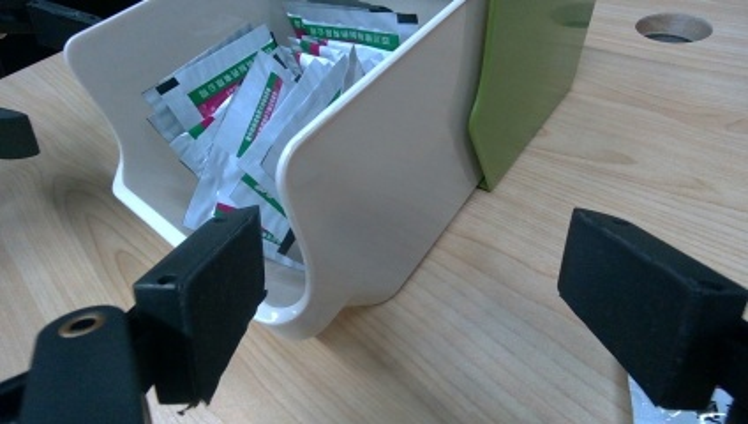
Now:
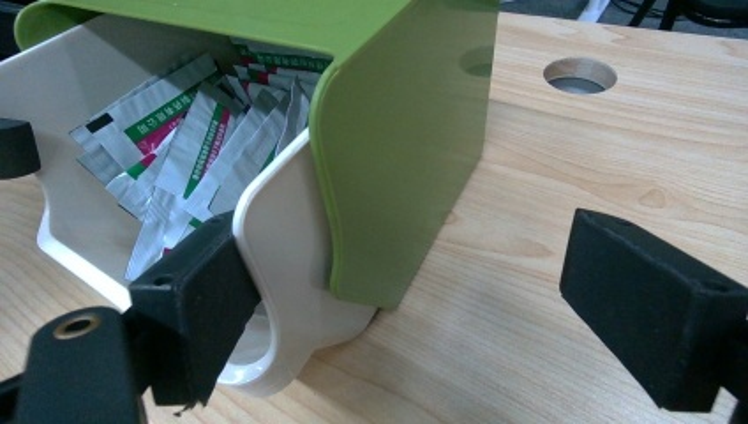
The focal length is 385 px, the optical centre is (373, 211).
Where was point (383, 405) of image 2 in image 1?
[481, 254]
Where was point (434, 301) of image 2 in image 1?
[526, 189]
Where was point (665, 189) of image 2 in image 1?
out of view
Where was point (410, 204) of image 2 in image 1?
[523, 88]
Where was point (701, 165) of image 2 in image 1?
out of view
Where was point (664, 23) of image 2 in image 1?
out of view
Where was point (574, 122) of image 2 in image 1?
[663, 65]
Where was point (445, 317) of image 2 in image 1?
[535, 200]
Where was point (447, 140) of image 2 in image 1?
[555, 45]
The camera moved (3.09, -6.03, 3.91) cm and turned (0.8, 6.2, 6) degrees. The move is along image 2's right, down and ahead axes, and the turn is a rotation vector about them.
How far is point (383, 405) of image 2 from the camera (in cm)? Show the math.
Same point in image 1: (481, 254)
Lens distortion: small
With the camera's turn undone = (481, 254) rotated by (-0.8, -6.2, -6) degrees = (441, 249)
Parallax in y = 249 - 405 = -156 px
Pixels from centre = 249 - 211 = 38 px
Depth = (focal length * move down - pixels from centre * move ahead) / parallax = (385 * (-6.03) - 38 * 3.91) / (-156) = (-2321.55 - 148.58) / (-156) = -2470.13 / (-156) = 15.8 cm
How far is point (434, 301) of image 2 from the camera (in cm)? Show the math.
Same point in image 1: (526, 189)
Lens distortion: small
With the camera's turn undone = (526, 189) rotated by (-0.8, -6.2, -6) degrees = (477, 182)
Parallax in y = 182 - 301 = -119 px
Pixels from centre = 182 - 211 = -29 px
Depth = (focal length * move down - pixels from centre * move ahead) / parallax = (385 * (-6.03) - (-29) * 3.91) / (-119) = (-2321.55 - (-113.39)) / (-119) = -2208.16 / (-119) = 18.6 cm
